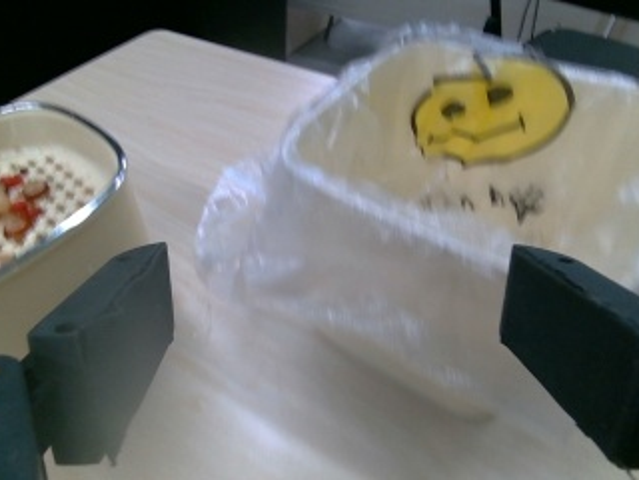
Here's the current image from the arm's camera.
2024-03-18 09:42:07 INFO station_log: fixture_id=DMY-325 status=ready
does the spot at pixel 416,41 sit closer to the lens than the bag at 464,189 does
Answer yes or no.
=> Yes
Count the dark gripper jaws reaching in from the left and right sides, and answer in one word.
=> Two
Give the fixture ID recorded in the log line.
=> DMY-325
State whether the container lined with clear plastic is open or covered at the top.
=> Open at the top
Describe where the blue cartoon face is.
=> The face is yellow, not blue; it's inside the plastic-lined container.
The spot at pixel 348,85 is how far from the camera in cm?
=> 27.7 cm
